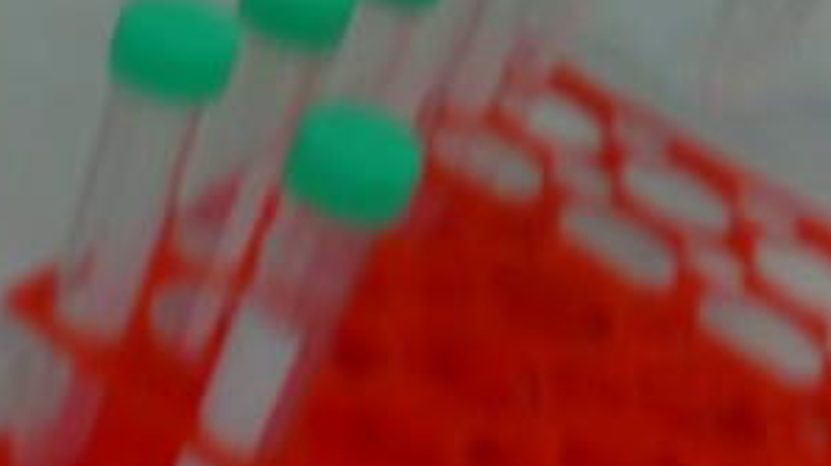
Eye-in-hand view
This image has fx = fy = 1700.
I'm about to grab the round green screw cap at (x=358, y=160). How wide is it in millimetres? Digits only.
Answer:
20
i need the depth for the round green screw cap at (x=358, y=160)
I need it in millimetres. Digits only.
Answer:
252
